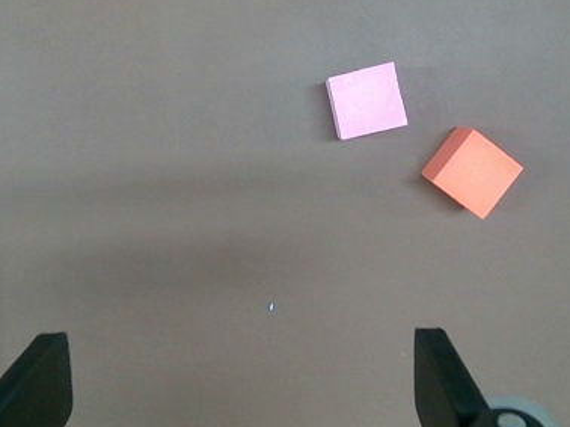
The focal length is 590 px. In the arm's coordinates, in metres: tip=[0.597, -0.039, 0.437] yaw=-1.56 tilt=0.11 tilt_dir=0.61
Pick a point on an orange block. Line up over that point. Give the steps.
Orange block: pixel (469, 166)
Spot straight below the gripper: (294, 176)
Gap right in the picture ≈ 0.164 m
Gap up in the picture ≈ 0.014 m
Picture right, in the arm's axes = (cos(yaw), sin(yaw)) = (cos(-1.56), sin(-1.56)) = (0.011, -1.000)
Picture up, in the arm's axes = (-sin(yaw), cos(yaw)) = (1.000, 0.011)
Move = gap right × picture right + gap up × picture up = 0.164 × (0.011, -1.000) + 0.014 × (1.000, 0.011) = (0.016, -0.164) m
New position = tip + move = (0.597, -0.039) + (0.016, -0.164) = (0.613, -0.203) m
Length of the move = √(0.016² + (-0.164)²) = 0.165 m
Lined up before the move (within 0.02 m)? 0.165 ≥ 0.02, so no
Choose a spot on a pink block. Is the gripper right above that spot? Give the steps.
Pink block: pixel (365, 95)
Spot straight below the gripper: (294, 176)
Gap right in the picture ≈ 0.069 m
Gap up in the picture ≈ 0.081 m
Picture right, in the arm's axes = (cos(yaw), sin(yaw)) = (cos(-1.56), sin(-1.56)) = (0.011, -1.000)
Picture up, in the arm's axes = (-sin(yaw), cos(yaw)) = (1.000, 0.011)
Move = gap right × picture right + gap up × picture up = 0.069 × (0.011, -1.000) + 0.081 × (1.000, 0.011) = (0.082, -0.068) m
New position = tip + move = (0.597, -0.039) + (0.082, -0.068) = (0.679, -0.107) m
Length of the move = √(0.082² + (-0.068)²) = 0.107 m
Lined up (within 0.02 m)? 0.107 ≥ 0.02, so no
